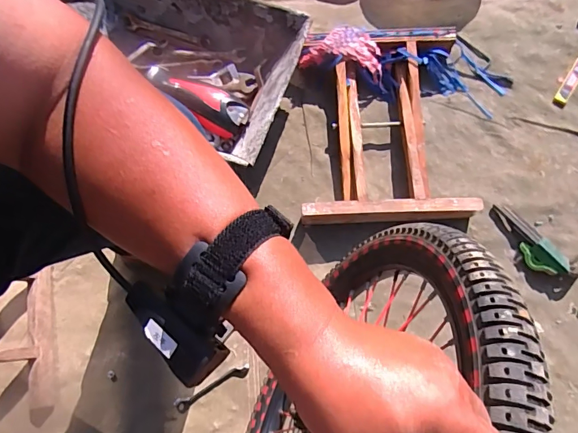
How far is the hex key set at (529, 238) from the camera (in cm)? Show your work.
Edge pixels: (492, 206), (569, 275)
Real span across the view ~ 18.4 cm
Span in the image = sqrt((569 - 492)**2 + (275 - 206)**2) = 103 px
Focal length ~ 420 px
Distance = focal length * real span / span in the image = 420 * 18.4 / 103 = 75.0 cm
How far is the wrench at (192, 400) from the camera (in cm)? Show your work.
Edge pixels: (176, 409), (249, 367)
Real span across the view ~ 14.5 cm
Span in the image = sqrt((249 - 176)**2 + (409 - 367)**2) = 84 px
Distance = focal length * real span / span in the image = 420 * 14.5 / 84 = 72.5 cm
